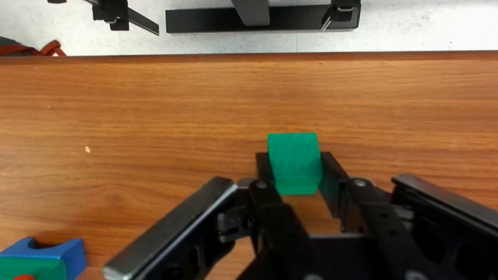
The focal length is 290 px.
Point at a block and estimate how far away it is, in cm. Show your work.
Location: (294, 156)
Edge pixels: (294, 134), (296, 194)
Span in pixels = sqrt((296 - 294)^2 + (194 - 134)^2) = 60 px
Physical span: about 3.5 cm
Distance = focal length * physical span / span in pixels = 290 * 3.5 / 60 = 16.9 cm
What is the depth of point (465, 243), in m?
0.10
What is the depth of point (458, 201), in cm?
11.2
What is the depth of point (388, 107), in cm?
21.0
